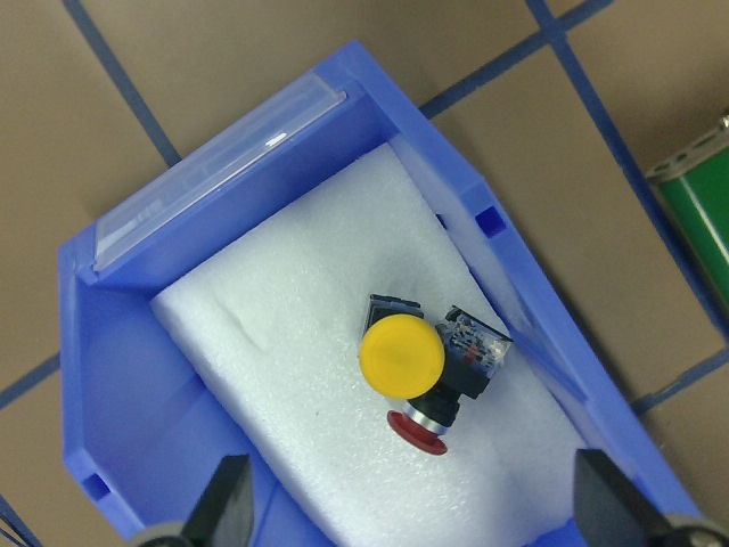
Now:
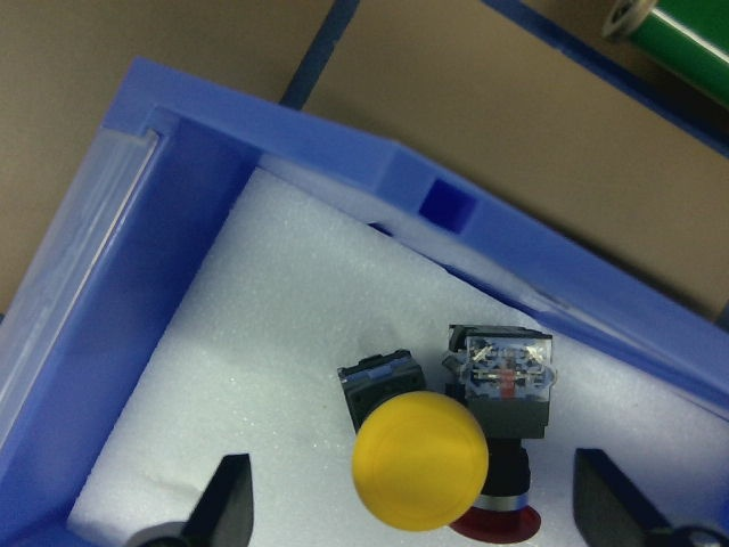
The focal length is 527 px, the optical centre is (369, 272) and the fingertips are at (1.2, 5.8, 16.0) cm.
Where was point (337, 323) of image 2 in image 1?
[383, 265]
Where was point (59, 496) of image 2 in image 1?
[158, 279]
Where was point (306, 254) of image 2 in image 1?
[387, 212]
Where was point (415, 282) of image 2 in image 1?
[445, 266]
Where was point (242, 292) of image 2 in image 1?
[335, 214]
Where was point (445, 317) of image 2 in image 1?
[452, 298]
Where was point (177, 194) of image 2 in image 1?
[337, 137]
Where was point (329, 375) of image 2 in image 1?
[361, 295]
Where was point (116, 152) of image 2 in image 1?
[315, 92]
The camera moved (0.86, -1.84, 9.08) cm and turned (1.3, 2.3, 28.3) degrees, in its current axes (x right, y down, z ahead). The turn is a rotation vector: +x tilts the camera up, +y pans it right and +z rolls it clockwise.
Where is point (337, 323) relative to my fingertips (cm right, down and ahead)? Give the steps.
Same point in image 1: (383, 265)
Lens distortion: small
Corrected for the turn = (383, 265) rotated by (-1.3, -2.3, -28.3) degrees = (361, 276)
Parallax in y = 276 − 323 = -47 px
Pixels from centre = 276 − 272 = 4 px
Depth = (focal length × move down − pixels from centre × move ahead) / parallax = (527 × (-1.84) − 4 × 9.08) / (-47) = (-969.68 − 36.32) / (-47) = -1006 / (-47) = 21.4 cm
Right of the camera = (x − centre x) × depth / focal length = (337 − 369) × 21.4 / 527 = -1.3 cm
Down from the camera = (y − centre y) × depth / focal length = (323 − 272) × 21.4 / 527 = 2.1 cm
Offset = (right, down, depth) − fingertips = (-1.3, 2.1, 21.4) − (1.2, 5.8, 16.0) = (-2.5, -3.7, 5.4) cm
Between the fingers? no
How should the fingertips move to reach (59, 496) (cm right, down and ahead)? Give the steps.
Same point in image 1: (158, 279)
Lens distortion: small
Corrected for the turn = (158, 279) rotated by (-1.3, -2.3, -28.3) degrees = (165, 397)
Parallax in x = 165 − 59 = 106 px
Pixels from centre = 165 − 369 = -204 px
Depth = (focal length × move right − pixels from centre × move ahead) / parallax = (527 × 0.86 − (-204) × 9.08) / 106 = (453.22 − (-1852.32)) / 106 = 2305.54 / 106 = 21.8 cm
Right of the camera = (x − centre x) × depth / focal length = (59 − 369) × 21.8 / 527 = -12.8 cm
Down from the camera = (y − centre y) × depth / focal length = (496 − 272) × 21.8 / 527 = 9.3 cm
Offset = (right, down, depth) − fingertips = (-12.8, 9.3, 21.8) − (1.2, 5.8, 16.0) = (-14.0, 3.5, 5.8) cm
Between the fingers? no
